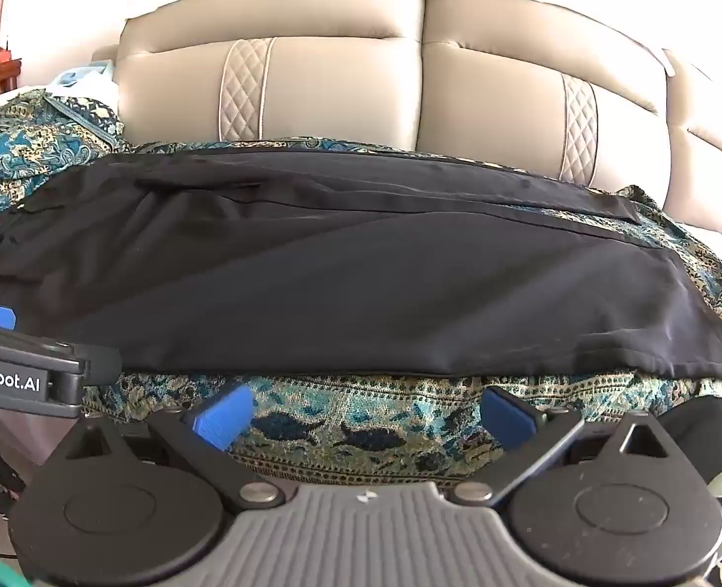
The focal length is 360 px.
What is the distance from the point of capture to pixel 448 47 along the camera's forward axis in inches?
24.01

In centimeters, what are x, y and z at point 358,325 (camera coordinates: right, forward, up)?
(-0.1, 23.9, -2.0)

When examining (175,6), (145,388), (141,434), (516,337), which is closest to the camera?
(141,434)

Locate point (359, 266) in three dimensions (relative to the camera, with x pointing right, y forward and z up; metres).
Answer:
(-0.001, 0.274, 0.020)

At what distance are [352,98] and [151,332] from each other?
0.57 m

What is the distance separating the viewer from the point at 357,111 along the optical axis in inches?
24.64

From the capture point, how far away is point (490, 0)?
0.55 meters

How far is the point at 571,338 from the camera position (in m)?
0.24

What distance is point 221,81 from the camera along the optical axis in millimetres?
587

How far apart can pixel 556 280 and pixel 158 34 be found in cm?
88.6

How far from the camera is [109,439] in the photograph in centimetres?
6.4

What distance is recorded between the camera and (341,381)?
21.7 centimetres

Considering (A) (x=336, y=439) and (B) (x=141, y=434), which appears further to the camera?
(A) (x=336, y=439)

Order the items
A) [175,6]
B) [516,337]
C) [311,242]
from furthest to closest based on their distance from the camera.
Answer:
[175,6]
[311,242]
[516,337]

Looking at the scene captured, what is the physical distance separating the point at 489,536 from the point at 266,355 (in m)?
0.19

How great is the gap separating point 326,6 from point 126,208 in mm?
571

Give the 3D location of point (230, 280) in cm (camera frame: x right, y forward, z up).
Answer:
(-9.2, 24.8, 0.9)

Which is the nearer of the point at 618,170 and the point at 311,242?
the point at 311,242

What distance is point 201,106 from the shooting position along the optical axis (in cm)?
60.4

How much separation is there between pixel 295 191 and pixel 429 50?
51.6 centimetres

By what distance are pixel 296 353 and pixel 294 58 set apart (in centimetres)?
61.2

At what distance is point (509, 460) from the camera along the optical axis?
0.212 feet

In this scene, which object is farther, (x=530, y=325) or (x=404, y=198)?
(x=404, y=198)
